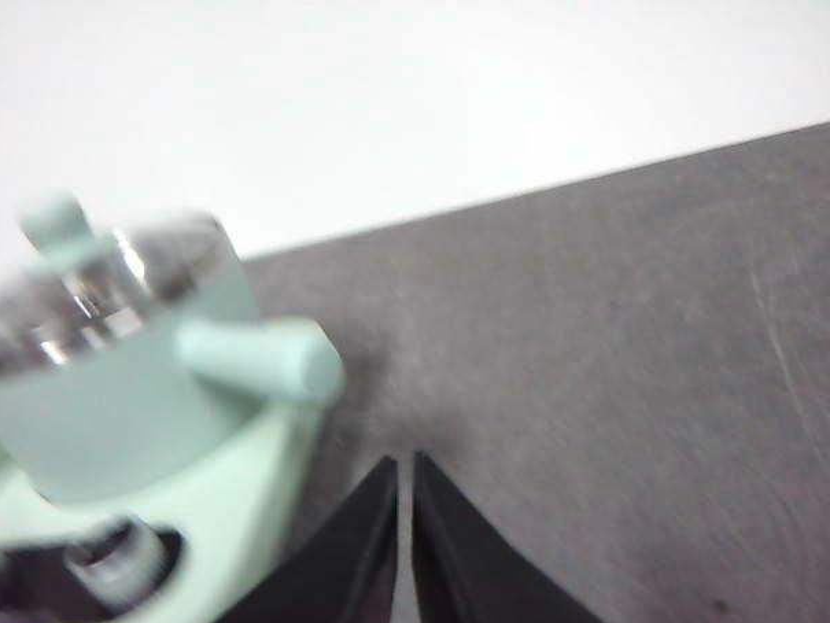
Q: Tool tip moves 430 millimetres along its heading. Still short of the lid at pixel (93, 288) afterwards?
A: Nope
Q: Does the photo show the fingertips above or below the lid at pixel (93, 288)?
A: Below
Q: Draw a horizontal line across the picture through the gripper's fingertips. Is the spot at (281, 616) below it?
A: Yep
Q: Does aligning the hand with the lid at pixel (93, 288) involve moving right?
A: Nope
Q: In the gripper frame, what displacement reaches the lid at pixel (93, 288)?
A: 161 millimetres to the left, 27 millimetres down, 207 millimetres forward
